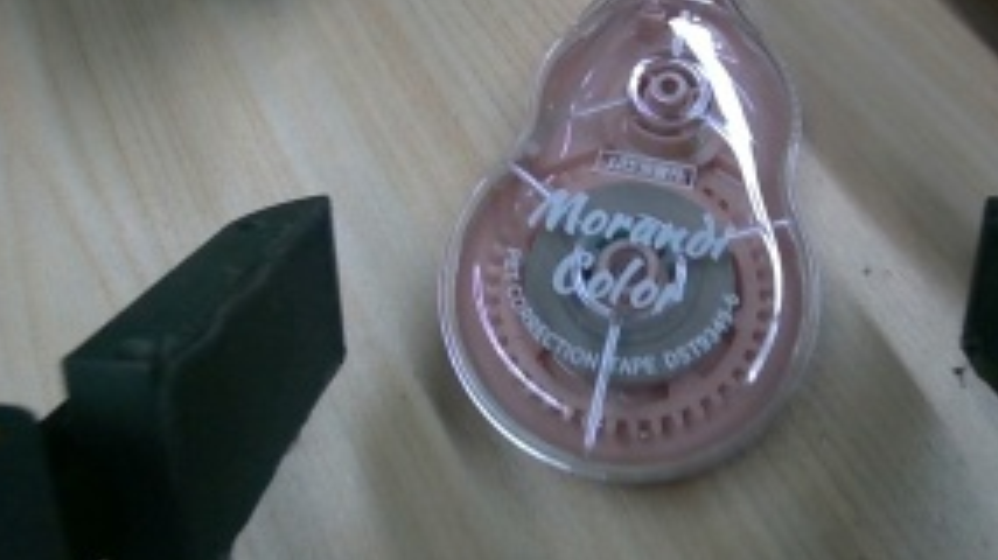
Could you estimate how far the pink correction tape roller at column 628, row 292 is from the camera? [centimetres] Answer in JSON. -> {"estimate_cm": 10.6}
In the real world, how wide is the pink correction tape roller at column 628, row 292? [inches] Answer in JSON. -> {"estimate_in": 1.9}
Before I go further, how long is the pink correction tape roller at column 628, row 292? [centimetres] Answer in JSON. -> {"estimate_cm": 7.3}
